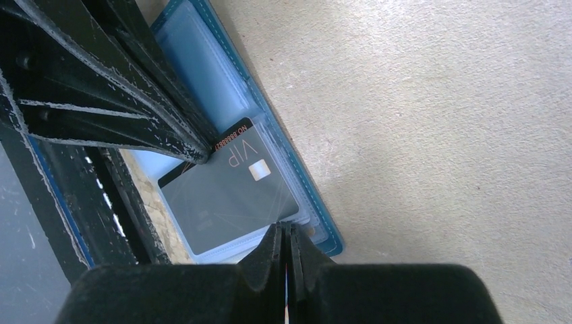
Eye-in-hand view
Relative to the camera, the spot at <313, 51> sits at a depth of 135 mm.
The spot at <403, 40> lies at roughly 118 mm from the camera.
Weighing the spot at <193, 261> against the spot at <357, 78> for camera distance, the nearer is the spot at <357, 78>.
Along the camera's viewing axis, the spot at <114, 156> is 219 mm out.
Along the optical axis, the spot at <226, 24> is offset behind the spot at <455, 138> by 32 mm.
